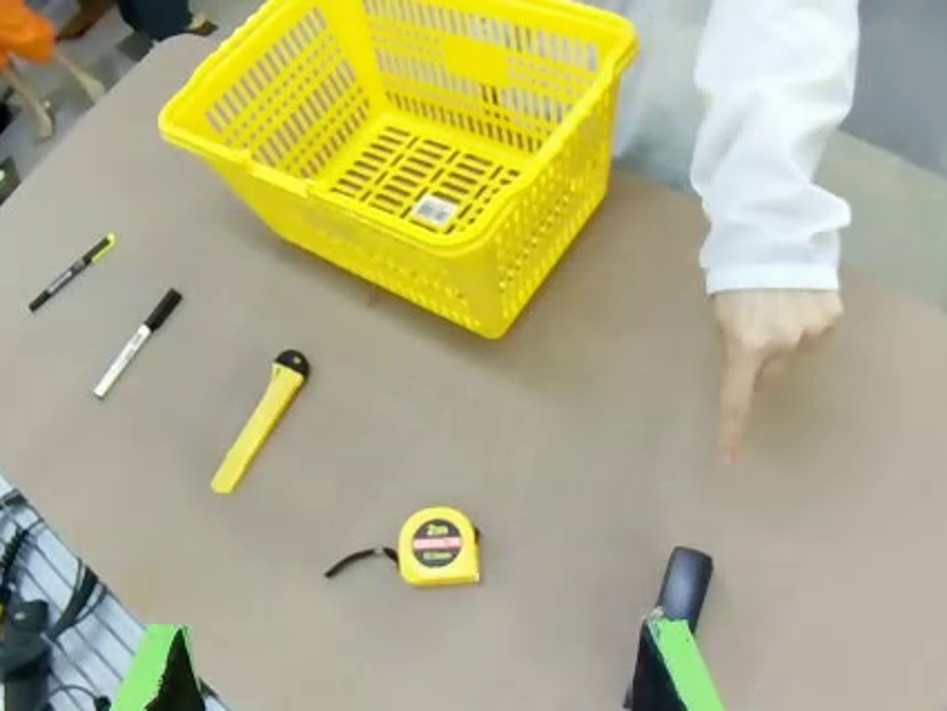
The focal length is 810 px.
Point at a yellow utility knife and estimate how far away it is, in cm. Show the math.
Pixel: (290, 368)
Opposite edges: (225, 494), (299, 352)
Size in pixels = √((299 - 225)² + (494 - 352)²) = 160 px
Physical size ≈ 14.2 cm
Distance from the camera = focal length × physical size / size in pixels = 810 × 14.2 / 160 = 71.9 cm
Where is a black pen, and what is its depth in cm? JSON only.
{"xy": [108, 241], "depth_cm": 89.5}
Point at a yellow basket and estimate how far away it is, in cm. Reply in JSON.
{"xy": [411, 123], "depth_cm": 82.9}
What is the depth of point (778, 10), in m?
0.47
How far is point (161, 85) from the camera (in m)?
1.03
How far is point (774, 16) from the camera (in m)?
0.47
